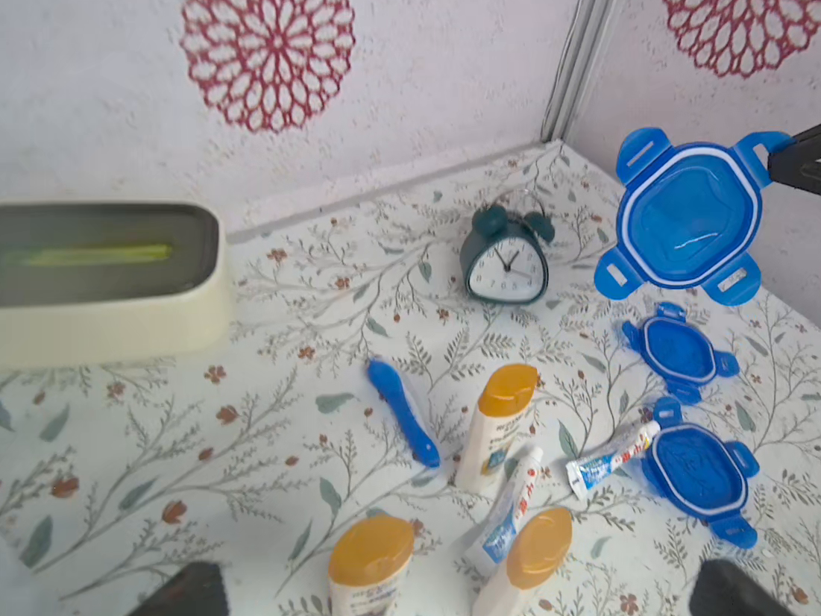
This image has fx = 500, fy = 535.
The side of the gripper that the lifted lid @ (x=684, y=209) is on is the right.
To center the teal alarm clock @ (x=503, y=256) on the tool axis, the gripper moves 0.030 metres right and 0.094 metres down.
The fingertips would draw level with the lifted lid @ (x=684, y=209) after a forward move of 0.226 metres.
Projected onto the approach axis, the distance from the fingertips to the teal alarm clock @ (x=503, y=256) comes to 0.391 metres.
